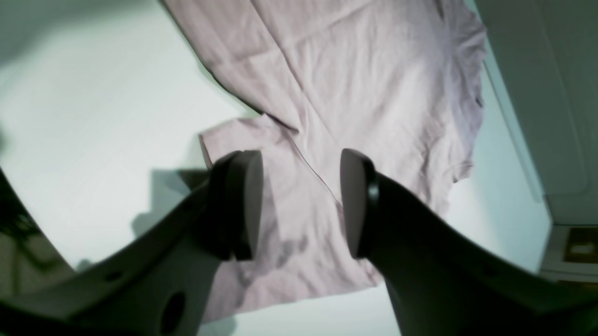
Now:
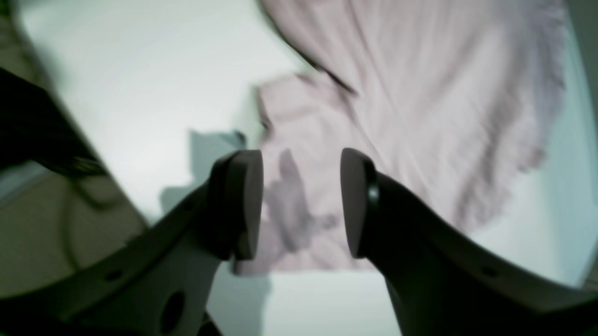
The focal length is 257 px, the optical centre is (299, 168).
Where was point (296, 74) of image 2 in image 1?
[238, 119]
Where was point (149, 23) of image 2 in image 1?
[83, 85]
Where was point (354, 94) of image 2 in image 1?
[295, 131]
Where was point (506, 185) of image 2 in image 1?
[444, 195]
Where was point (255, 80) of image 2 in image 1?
[198, 130]
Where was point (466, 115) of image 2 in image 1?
[400, 139]
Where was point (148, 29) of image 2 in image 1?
[83, 91]
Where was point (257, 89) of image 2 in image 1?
[200, 136]
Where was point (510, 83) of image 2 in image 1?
[434, 107]
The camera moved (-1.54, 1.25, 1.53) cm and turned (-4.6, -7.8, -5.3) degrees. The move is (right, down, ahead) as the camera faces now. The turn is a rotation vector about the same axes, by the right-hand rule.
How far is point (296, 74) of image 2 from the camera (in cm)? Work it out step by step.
Match in image 1: (238, 119)
Lens distortion: small
Corrected for the turn = (238, 119) rotated by (4.6, 7.8, 5.3) degrees = (279, 95)
Shift in y = 95 − 74 = 21 px
Pixels from centre = 95 − 168 = -73 px
Depth = (focal length × move down − pixels from centre × move ahead) / shift = (257 × 1.25 − (-73) × 1.53) / 21 = (321.25 − (-111.69)) / 21 = 432.94 / 21 = 20.6 cm
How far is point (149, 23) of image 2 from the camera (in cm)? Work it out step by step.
Match in image 1: (83, 85)
Lens distortion: small
Corrected for the turn = (83, 85) rotated by (4.6, 7.8, 5.3) degrees = (140, 54)
Shift in y = 54 − 23 = 31 px
Pixels from centre = 54 − 168 = -114 px
Depth = (focal length × move down − pixels from centre × move ahead) / shift = (257 × 1.25 − (-114) × 1.53) / 31 = (321.25 − (-174.42)) / 31 = 495.67 / 31 = 16.0 cm
